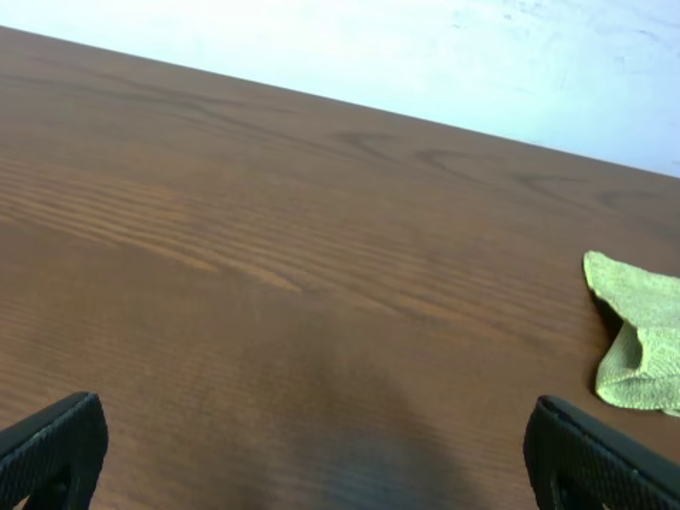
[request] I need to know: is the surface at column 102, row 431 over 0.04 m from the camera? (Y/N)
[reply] Y.
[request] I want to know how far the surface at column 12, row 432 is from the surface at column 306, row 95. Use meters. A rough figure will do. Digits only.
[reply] 0.57
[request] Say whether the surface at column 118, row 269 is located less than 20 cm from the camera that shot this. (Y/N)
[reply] N.
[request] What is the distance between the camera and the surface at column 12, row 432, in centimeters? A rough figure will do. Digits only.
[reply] 7
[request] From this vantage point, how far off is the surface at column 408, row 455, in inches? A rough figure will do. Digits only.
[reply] 10
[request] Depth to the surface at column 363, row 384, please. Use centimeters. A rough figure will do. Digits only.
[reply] 28
